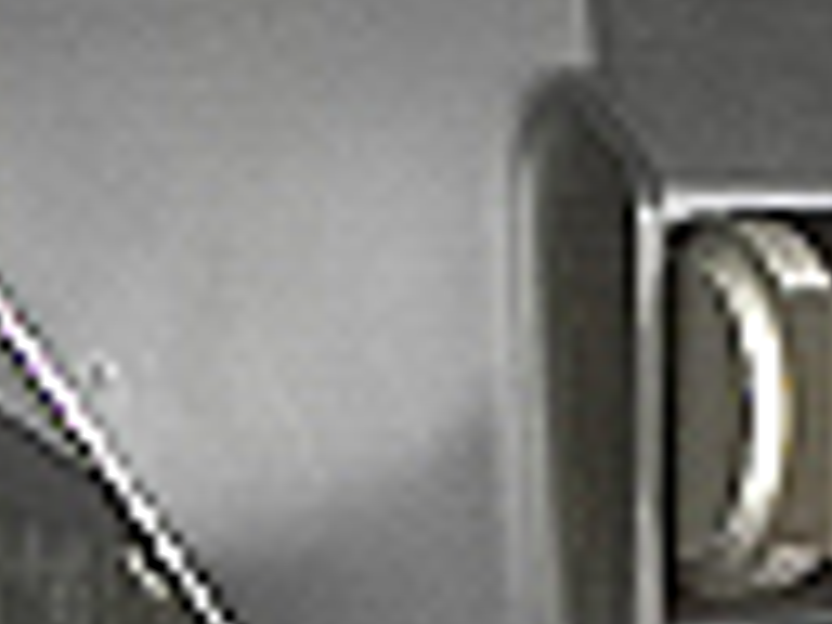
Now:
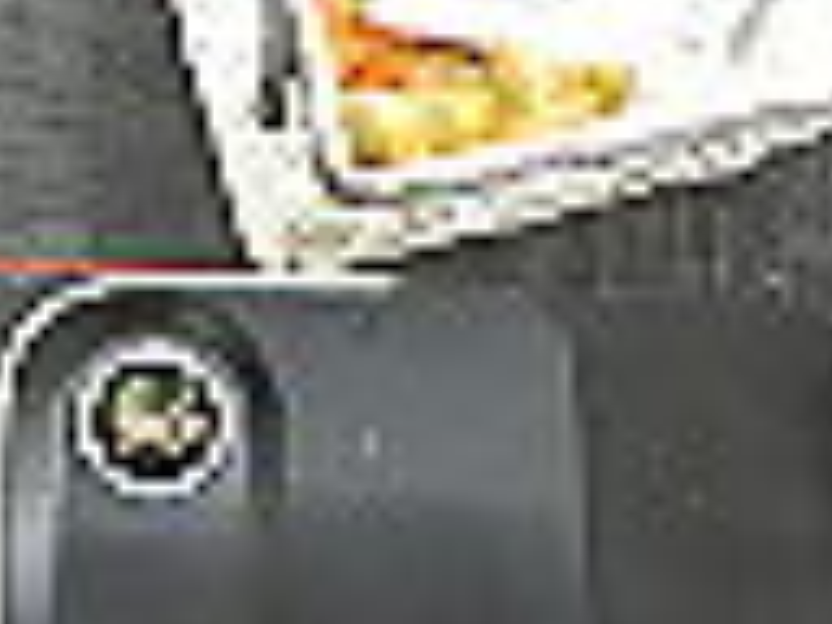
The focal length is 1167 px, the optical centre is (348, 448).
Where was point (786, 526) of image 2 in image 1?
out of view
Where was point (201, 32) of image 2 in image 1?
out of view
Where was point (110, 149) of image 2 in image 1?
out of view
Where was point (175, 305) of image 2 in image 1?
out of view
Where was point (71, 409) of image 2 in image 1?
out of view
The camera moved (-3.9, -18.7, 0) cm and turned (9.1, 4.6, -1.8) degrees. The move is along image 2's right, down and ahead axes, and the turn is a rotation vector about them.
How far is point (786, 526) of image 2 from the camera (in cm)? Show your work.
In image 1: out of view, so can't triangulate
Depth ~ 53.9 cm
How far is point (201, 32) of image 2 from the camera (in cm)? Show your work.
In image 1: out of view, so can't triangulate
Depth ~ 67.0 cm
